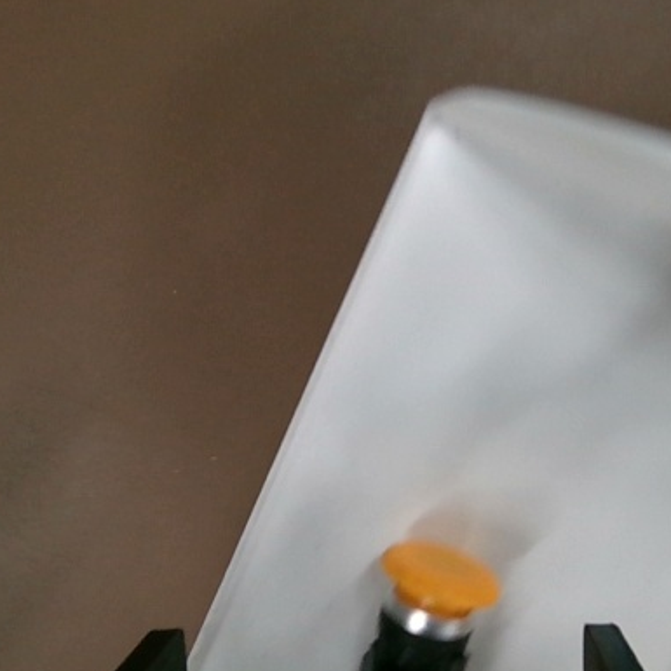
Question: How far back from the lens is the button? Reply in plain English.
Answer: Estimated at 9.2 inches.

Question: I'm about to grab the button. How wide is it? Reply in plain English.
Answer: 1.0 inches, roughly.

